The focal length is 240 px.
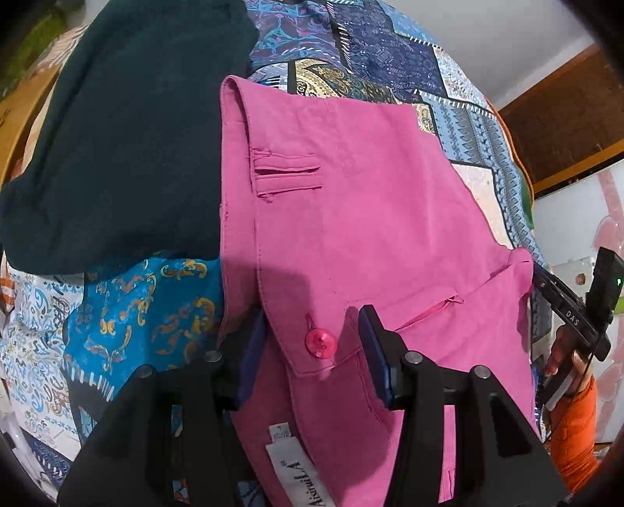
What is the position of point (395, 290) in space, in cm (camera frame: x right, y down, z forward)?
(5.3, 2.6, 14.8)

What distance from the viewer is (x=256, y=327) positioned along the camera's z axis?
9.1 centimetres

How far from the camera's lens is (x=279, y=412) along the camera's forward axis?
9.1 cm

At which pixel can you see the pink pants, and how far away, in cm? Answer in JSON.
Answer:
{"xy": [371, 233], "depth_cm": 15.4}

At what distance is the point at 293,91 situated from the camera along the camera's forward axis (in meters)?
0.148

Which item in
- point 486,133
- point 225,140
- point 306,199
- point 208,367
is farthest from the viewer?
point 486,133

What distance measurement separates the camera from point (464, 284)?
0.563 feet

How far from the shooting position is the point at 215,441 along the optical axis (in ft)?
0.139

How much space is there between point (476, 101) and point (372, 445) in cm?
50.8

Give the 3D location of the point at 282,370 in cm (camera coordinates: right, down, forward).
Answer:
(-1.4, 5.4, 9.8)

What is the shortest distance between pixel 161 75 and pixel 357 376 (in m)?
0.226

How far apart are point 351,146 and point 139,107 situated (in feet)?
0.487

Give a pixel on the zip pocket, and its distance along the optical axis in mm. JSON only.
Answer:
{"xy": [448, 302], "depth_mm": 154}

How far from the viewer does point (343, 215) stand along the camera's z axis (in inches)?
5.66

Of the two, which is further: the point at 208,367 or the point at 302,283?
the point at 302,283

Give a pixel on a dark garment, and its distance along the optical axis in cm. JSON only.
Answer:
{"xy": [129, 136], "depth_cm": 9.8}

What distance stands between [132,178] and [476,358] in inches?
10.13

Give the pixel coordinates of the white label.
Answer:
(296, 468)

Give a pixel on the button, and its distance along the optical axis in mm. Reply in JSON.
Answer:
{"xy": [320, 343], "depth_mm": 106}

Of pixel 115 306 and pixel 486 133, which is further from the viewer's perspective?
pixel 486 133

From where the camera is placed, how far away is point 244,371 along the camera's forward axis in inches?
2.84

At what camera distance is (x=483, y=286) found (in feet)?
0.581
